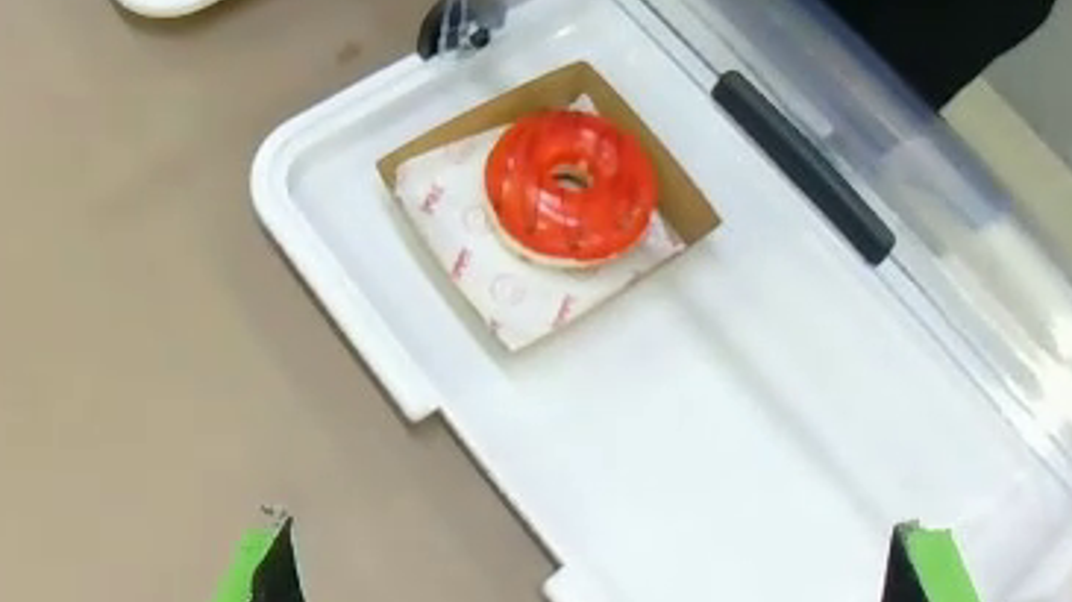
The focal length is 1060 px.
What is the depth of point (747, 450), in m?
0.536
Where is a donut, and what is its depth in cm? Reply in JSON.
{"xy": [574, 192], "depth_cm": 55.9}
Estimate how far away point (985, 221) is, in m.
0.417
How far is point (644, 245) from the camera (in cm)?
57.6
